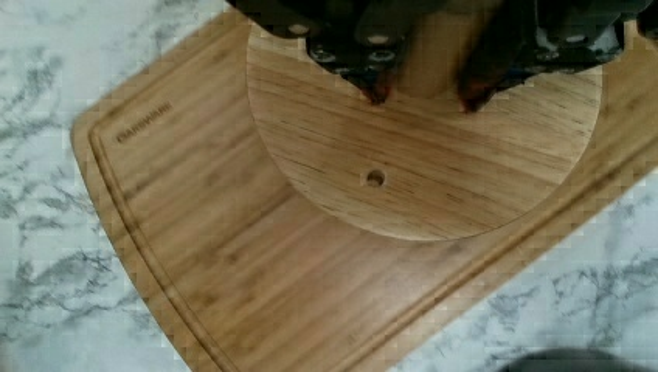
Give the depth of the point at (273, 172) relative to the camera.
approximately 35cm
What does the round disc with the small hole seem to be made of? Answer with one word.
Wood
Using depth, how far is the point at (193, 180) from the point at (604, 234)?
approximately 30cm
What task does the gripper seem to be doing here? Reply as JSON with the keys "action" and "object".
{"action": "gripping", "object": "raised piece on the round disc"}
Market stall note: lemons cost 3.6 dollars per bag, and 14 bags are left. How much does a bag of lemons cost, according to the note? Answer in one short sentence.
A bag of lemons costs 3.6 dollars.
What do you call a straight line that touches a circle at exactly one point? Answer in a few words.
A tangent line
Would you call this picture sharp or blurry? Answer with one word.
Blurry
How far is the cutting board located at (256, 272) to the point at (547, 292)?
approximately 20cm
Estimate how far from the lens the cutting board located at (256, 272) is.
approximately 34cm
